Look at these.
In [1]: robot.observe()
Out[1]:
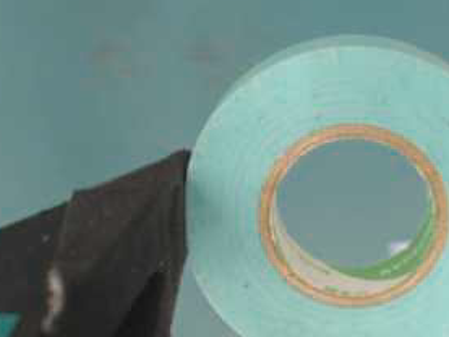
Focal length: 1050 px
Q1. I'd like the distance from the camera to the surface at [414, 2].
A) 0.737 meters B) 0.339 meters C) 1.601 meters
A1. B

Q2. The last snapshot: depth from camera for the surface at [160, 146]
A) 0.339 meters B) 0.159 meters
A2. A

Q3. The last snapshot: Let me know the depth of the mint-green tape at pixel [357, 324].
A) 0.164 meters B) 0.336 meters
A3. A

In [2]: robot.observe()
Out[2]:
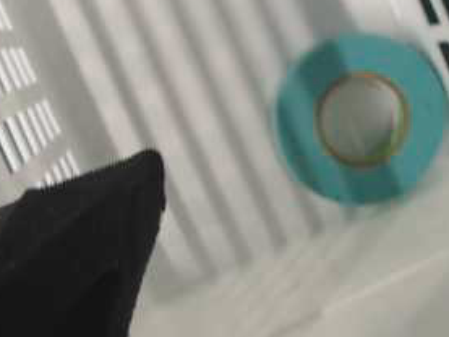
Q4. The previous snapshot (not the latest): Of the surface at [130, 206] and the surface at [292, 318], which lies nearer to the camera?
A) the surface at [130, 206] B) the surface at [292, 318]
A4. A

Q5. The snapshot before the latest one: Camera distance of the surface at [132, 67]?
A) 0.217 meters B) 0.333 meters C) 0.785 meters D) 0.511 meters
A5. B

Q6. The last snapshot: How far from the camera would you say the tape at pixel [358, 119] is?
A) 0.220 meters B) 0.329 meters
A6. B

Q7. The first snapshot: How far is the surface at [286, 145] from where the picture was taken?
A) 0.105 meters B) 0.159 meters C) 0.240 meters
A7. B

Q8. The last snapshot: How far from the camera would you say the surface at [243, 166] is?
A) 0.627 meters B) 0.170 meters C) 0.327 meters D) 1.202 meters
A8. C

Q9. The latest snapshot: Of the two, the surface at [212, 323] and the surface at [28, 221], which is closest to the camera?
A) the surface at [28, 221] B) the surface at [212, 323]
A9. A

